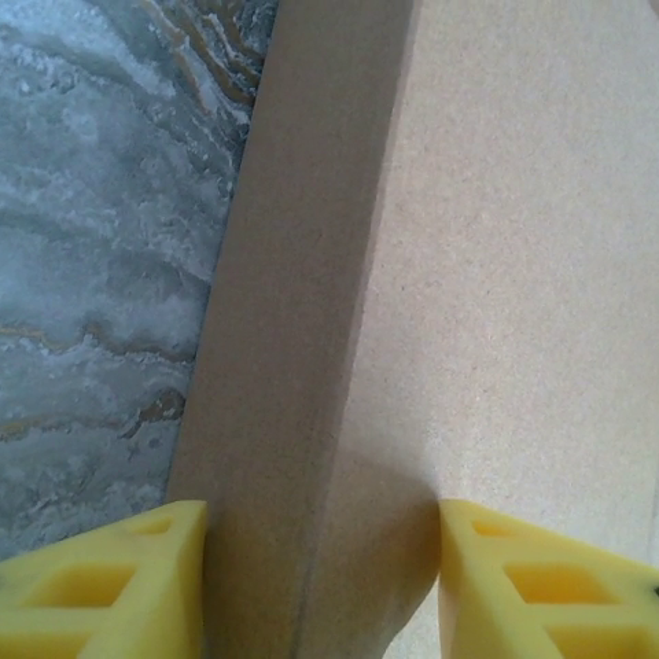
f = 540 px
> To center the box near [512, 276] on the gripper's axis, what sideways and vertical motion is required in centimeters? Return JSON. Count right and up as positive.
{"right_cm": 3.9, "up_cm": 3.4}
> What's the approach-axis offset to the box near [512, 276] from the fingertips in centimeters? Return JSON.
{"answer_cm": 3.5}
